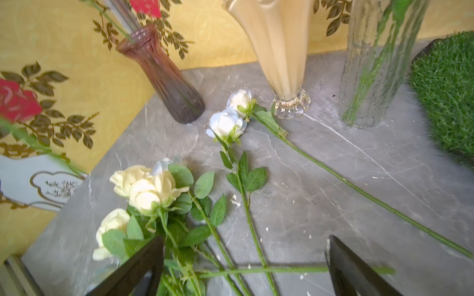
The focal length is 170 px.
> Should the hand be moved left or right to match up with the soft cream bloom at [124, 178]?
Relative to my fingers, the soft cream bloom at [124, 178] is on my left.
> Approach-axis distance from fingertips to the soft cream bloom at [124, 178], please. (in inches) A rough figure will do.
The approach depth from the fingertips to the soft cream bloom at [124, 178] is about 8 inches.
